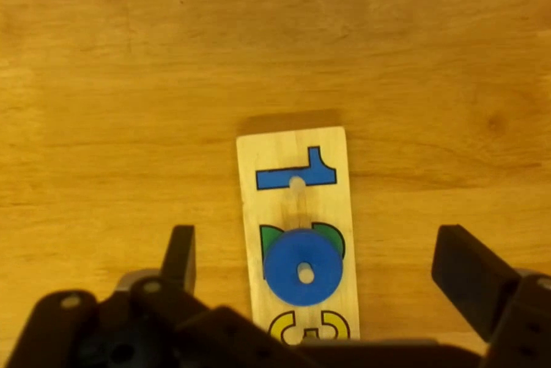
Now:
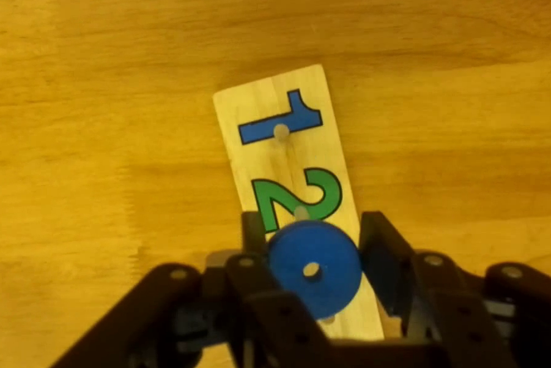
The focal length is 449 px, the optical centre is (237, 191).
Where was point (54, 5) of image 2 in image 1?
[44, 117]
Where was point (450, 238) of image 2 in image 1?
hidden
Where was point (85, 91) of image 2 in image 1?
[68, 196]
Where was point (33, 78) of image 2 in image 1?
[19, 182]
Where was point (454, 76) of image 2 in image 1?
[415, 197]
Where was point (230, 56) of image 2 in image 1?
[207, 170]
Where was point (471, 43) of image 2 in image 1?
[429, 169]
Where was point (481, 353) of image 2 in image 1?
on the gripper
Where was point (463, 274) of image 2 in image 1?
on the gripper
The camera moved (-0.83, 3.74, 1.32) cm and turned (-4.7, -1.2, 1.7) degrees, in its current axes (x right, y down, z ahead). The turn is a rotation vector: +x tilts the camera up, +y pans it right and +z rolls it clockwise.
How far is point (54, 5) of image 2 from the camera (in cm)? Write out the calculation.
In image 1: (44, 117)
Lens distortion: small
With the camera's turn undone = (44, 117) rotated by (4.7, 1.2, -1.7) degrees = (49, 85)
Disparity in y = 85 - 5 = 80 px
Pixels from centre = 85 - 191 = -106 px
Depth = (focal length * move down - pixels from centre * move ahead) / disparity = (449 * 3.74 - (-106) * 1.32) / 80 = (1679.26 - (-139.92)) / 80 = 1819.18 / 80 = 22.7 cm
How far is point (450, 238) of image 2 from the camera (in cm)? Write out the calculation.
In image 1: hidden, so can't triangulate
Depth: about 23.5 cm
